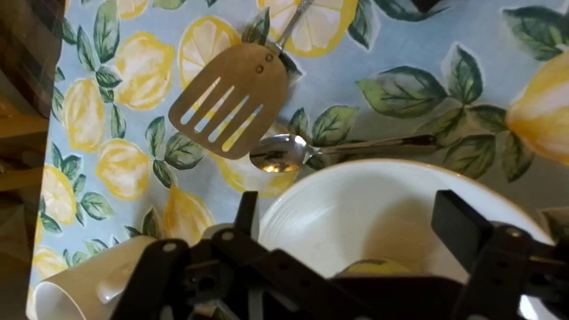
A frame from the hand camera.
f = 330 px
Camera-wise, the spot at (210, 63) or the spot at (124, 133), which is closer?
spot at (210, 63)
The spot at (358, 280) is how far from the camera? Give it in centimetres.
9.5
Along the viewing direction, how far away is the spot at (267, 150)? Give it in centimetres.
24.0
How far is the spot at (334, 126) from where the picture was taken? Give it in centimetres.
23.6
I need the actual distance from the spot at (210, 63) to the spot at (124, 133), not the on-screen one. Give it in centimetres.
14.3
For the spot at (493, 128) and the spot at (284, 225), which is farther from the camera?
spot at (284, 225)
